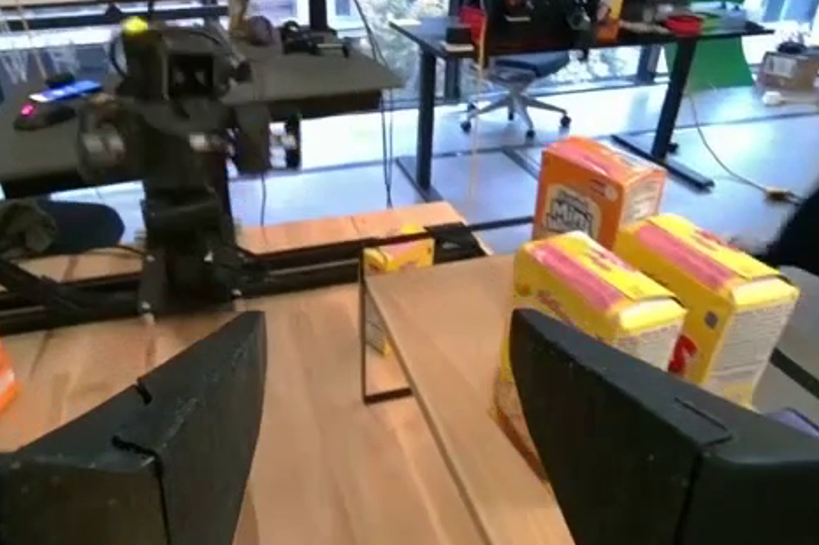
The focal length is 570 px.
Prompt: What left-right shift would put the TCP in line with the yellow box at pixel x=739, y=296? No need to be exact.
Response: 17 centimeters right.

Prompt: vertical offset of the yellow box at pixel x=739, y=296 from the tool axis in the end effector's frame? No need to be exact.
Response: 6 centimeters down.

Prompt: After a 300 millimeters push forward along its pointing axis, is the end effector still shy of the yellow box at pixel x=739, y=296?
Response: Nope.

